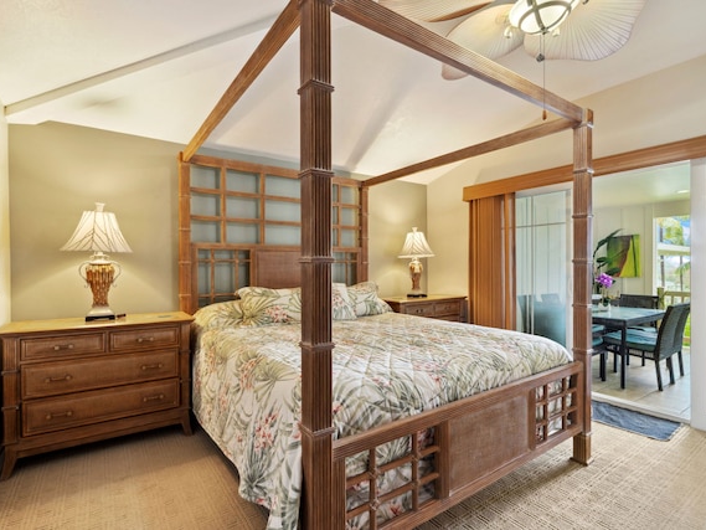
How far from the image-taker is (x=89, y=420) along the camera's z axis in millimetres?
2262

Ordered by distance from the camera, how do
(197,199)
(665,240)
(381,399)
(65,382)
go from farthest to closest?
(665,240), (197,199), (65,382), (381,399)

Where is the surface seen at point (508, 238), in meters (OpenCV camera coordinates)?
(1.66, -0.28, 4.01)

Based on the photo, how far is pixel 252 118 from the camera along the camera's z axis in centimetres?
304

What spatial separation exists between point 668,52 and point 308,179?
3.17 m

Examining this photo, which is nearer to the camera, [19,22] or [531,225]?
[19,22]

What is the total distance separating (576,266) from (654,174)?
2694 mm

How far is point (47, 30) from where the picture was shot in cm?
167

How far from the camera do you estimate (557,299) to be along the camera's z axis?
3729 mm

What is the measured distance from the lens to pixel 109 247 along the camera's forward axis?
2440mm

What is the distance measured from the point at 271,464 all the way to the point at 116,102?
8.50 ft

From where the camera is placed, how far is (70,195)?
266 cm

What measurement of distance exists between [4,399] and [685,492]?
3.74m

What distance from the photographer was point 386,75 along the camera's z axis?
9.24 ft

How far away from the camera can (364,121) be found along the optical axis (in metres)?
3.36

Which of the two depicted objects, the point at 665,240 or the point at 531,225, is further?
the point at 665,240

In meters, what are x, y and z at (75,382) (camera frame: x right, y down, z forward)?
(-1.72, 0.73, 2.22)

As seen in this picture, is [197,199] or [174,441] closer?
[174,441]

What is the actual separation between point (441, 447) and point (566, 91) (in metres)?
3.29

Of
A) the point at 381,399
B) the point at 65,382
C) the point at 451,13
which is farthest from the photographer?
the point at 65,382

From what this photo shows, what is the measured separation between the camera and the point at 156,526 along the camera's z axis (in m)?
1.66

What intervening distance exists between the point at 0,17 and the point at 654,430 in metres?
4.52

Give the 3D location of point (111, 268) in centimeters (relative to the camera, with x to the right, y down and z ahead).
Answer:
(-170, 3, 253)
